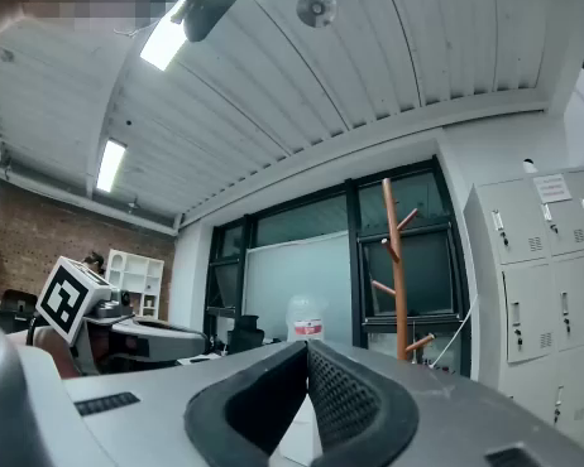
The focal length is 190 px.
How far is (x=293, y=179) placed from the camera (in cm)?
218.6

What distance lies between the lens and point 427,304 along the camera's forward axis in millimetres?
1409

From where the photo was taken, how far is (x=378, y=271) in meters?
1.699

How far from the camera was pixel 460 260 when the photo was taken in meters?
1.167

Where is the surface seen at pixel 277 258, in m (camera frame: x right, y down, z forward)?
(-0.192, 0.320, 2.464)

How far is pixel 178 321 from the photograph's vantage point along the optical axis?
119.60 inches

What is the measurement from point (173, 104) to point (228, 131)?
1.974 feet

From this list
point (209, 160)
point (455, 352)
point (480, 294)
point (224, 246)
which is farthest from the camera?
point (224, 246)

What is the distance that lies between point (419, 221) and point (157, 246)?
14.512 ft

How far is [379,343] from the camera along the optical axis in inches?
64.87

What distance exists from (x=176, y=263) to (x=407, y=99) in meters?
4.482

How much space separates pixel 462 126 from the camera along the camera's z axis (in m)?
1.200

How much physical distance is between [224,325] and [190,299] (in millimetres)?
737

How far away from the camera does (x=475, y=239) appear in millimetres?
851

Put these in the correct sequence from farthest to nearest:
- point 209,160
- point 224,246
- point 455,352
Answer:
point 224,246 → point 209,160 → point 455,352

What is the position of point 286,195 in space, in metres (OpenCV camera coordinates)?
(-0.078, -0.508, 2.492)

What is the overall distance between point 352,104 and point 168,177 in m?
2.571

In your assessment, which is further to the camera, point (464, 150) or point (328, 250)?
point (328, 250)

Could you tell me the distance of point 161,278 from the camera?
3362 mm

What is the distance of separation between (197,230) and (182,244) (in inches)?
23.89

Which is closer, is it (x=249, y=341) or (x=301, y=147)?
(x=249, y=341)

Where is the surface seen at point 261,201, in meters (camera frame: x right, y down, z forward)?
(-0.435, -0.452, 2.656)

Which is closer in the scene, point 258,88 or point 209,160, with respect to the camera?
point 258,88
